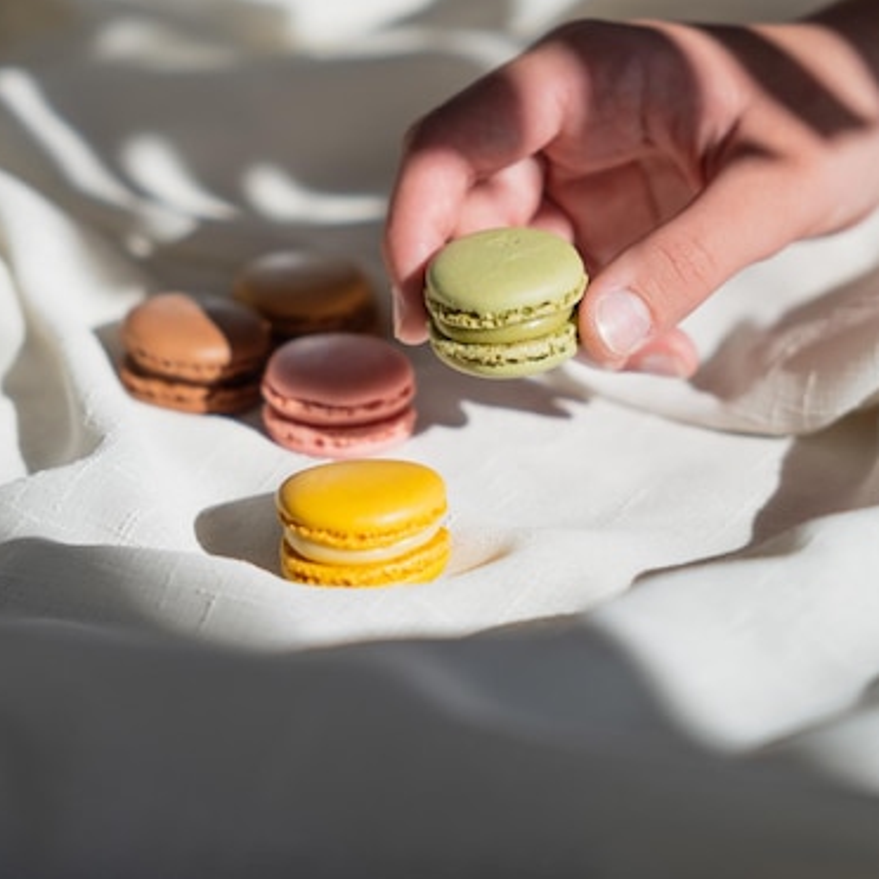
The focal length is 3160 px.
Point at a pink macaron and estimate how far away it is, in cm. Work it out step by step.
Pixel: (339, 395)
Opposite edges: (263, 395), (412, 395)
Span in the image = 412 - 263 = 149 px
Physical span ~ 4.3 cm
Distance from the camera = focal length * physical span / span in the image = 3160 * 4.3 / 149 = 91.2 cm
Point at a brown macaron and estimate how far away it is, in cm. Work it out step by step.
Pixel: (194, 353)
Opposite edges: (121, 341), (265, 360)
Span in the image = sqrt((265 - 121)**2 + (360 - 341)**2) = 145 px
Physical span ~ 4.4 cm
Distance from the camera = focal length * physical span / span in the image = 3160 * 4.4 / 145 = 95.9 cm
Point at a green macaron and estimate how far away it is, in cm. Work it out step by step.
Pixel: (504, 301)
Opposite edges: (431, 331), (584, 270)
Span in the image = sqrt((584 - 431)**2 + (331 - 270)**2) = 165 px
Physical span ~ 4.6 cm
Distance from the camera = focal length * physical span / span in the image = 3160 * 4.6 / 165 = 88.1 cm
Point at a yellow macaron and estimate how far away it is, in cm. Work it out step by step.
Pixel: (362, 523)
Opposite edges: (282, 525), (443, 521)
Span in the image = sqrt((443 - 282)**2 + (525 - 521)**2) = 161 px
Physical span ~ 4.3 cm
Distance from the camera = focal length * physical span / span in the image = 3160 * 4.3 / 161 = 84.4 cm
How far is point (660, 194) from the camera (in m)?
0.978
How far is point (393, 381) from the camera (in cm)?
91.8
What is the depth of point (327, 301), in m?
0.981
